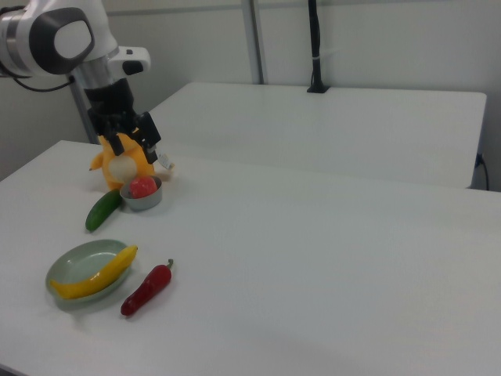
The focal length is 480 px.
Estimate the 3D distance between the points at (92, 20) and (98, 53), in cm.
5.1
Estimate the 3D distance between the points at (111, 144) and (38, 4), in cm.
30.9
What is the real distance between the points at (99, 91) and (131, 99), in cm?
5.9
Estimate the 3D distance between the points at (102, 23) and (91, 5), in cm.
3.2
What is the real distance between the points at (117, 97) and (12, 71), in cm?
16.7
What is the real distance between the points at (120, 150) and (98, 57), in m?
0.226
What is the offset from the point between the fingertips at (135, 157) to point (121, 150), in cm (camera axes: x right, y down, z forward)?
-3.4, -1.4, 2.3
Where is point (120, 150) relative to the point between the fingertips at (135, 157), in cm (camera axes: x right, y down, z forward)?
-3.6, -1.4, 2.0
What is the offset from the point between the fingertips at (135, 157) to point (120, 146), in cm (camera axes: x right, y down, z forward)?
-3.6, -2.1, 1.8
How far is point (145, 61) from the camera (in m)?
0.797
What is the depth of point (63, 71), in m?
0.702
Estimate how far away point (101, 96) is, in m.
0.809
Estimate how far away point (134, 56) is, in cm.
79.4
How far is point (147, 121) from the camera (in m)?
0.842
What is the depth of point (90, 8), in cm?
73.1
